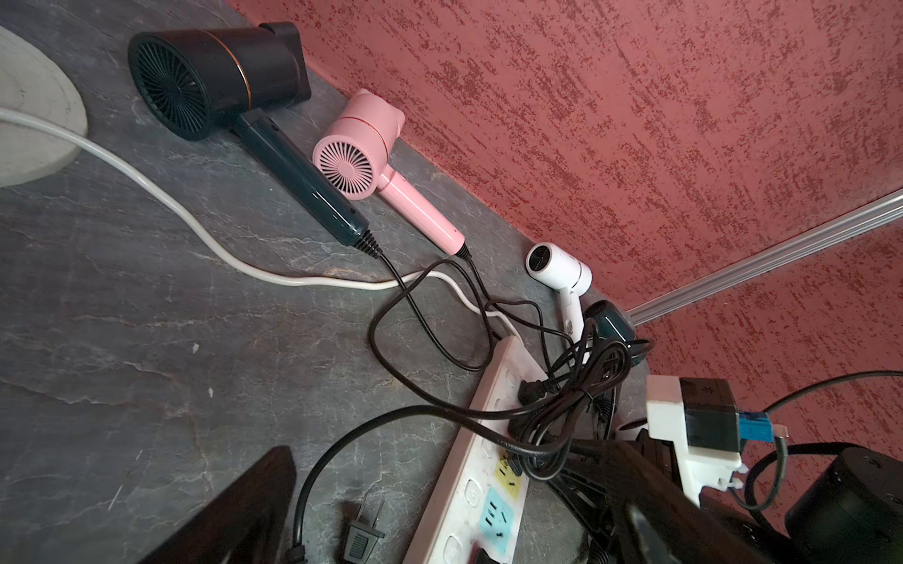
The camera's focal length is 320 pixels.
[request] Figure out the distance from the fingertips to the plug at (362, 537). Give it in cm. Answer in a sentence.
[reply] I estimate 16.4 cm.
